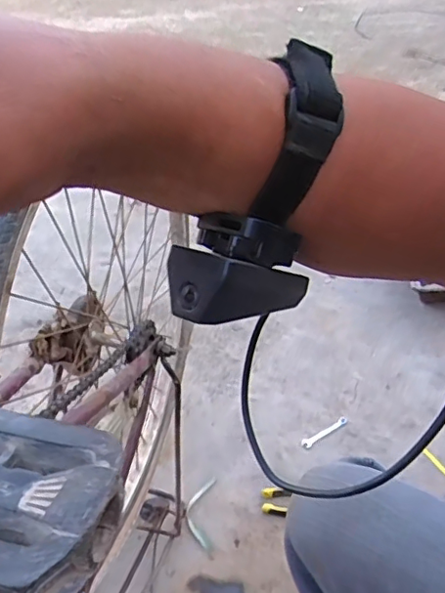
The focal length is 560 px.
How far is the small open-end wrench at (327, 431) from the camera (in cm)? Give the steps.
Edges: (301, 447), (346, 417)
Real span parallel to the image plane: about 10.7 cm
Span in pixels = sqrt((346 - 301)^2 + (447 - 417)^2) = 54 px
Depth = focal length * real span / span in pixels = 560 * 10.7 / 54 = 111.0 cm
